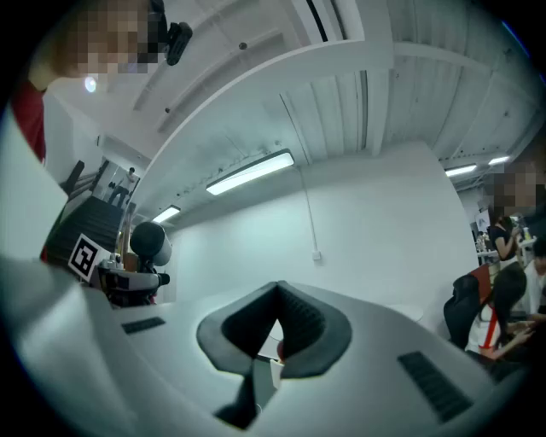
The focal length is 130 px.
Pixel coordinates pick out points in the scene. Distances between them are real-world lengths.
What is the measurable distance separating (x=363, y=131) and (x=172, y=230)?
464.2cm

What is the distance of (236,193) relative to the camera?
7.556 ft

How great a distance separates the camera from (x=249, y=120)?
3.841 feet

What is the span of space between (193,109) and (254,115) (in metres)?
1.499

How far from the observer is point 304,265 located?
1386 millimetres

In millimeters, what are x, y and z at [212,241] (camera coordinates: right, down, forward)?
(-1122, 445, 2138)

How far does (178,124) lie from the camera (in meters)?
1.692

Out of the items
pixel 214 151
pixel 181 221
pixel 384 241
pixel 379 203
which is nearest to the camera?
pixel 384 241

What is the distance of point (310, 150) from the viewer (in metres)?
1.611

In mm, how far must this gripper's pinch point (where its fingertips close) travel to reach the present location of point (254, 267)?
1667

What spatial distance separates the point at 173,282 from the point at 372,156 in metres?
4.477

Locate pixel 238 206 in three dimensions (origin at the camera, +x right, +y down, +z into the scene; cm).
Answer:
(-64.3, -18.8, 215.9)

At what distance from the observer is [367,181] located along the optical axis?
1387 millimetres

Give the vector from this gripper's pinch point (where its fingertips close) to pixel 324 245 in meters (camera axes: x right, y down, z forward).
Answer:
(0.554, 0.265, 1.265)

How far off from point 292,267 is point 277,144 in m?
1.496

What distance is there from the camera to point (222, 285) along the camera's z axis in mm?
1741

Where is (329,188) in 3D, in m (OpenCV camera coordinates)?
(0.701, -0.375, 1.578)

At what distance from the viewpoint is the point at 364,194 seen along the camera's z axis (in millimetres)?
1355

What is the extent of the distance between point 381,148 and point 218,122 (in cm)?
216.0

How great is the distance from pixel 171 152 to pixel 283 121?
1.428 m

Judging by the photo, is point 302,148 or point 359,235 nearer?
point 359,235

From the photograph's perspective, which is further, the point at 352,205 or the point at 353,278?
the point at 352,205

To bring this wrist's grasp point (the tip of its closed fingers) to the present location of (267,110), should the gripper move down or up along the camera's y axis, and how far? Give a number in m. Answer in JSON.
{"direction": "up", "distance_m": 1.135}

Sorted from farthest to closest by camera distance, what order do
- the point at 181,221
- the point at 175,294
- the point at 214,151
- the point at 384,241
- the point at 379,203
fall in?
the point at 181,221
the point at 175,294
the point at 214,151
the point at 379,203
the point at 384,241

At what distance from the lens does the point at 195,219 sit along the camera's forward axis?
2.638 meters

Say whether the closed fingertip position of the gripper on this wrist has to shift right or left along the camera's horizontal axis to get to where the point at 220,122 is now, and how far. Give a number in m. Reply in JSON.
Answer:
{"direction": "left", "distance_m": 0.583}

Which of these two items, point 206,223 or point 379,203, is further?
point 206,223
